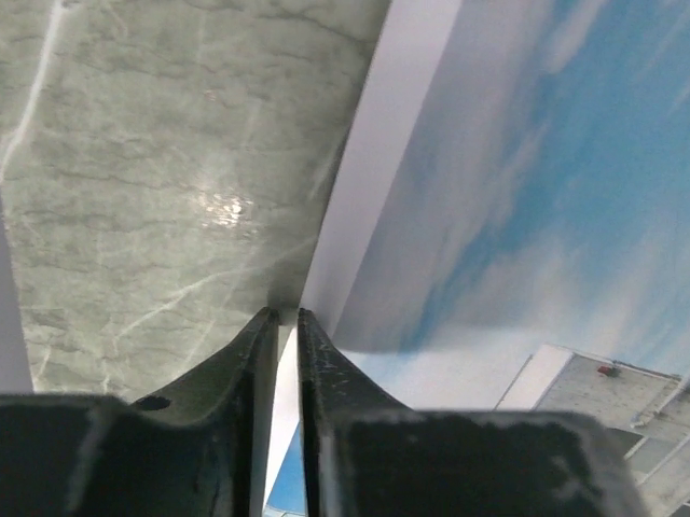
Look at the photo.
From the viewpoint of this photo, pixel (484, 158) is 123 millimeters away.
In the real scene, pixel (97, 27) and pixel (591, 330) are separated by 161 millimeters, point to point.
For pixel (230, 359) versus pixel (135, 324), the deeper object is pixel (135, 324).
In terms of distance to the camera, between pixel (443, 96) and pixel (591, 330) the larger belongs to pixel (591, 330).
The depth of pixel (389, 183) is 127 millimeters.
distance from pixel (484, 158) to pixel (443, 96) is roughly 20 millimeters
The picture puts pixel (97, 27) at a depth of 108 millimeters.
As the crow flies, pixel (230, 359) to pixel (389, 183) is 63 millimeters.
